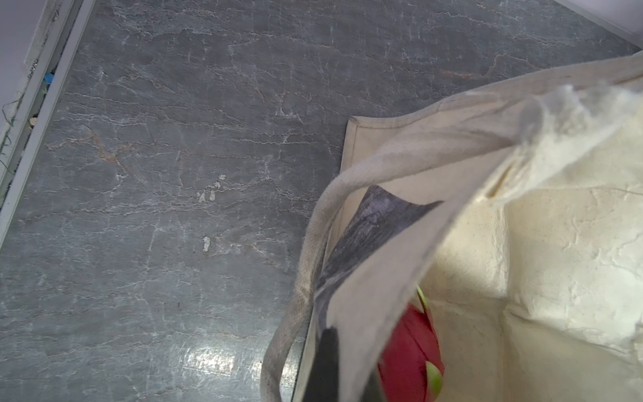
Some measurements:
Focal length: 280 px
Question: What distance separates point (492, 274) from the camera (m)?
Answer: Somewhere near 0.292 m.

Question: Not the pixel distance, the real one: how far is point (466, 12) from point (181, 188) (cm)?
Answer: Around 45.0 cm, point to point.

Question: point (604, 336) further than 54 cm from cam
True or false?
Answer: False

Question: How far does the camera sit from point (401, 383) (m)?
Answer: I'd estimate 0.235 m.

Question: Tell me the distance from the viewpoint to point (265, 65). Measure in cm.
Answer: 32.5 cm from the camera.

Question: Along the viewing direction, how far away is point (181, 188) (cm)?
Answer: Maybe 30.1 cm.

